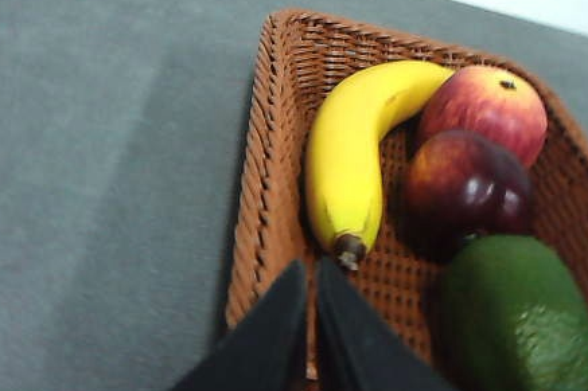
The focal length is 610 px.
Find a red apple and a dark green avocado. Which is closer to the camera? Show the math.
Red apple: at (486, 110), depth ~ 33.3 cm
Dark green avocado: at (520, 327), depth ~ 22.3 cm
Depths: 22.3 < 33.3
Closer: dark green avocado
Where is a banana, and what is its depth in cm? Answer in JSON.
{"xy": [354, 151], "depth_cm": 29.8}
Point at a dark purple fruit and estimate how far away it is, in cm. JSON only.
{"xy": [463, 191], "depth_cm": 28.6}
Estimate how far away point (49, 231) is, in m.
0.268
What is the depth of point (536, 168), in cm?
36.7
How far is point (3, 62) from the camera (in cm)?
36.5
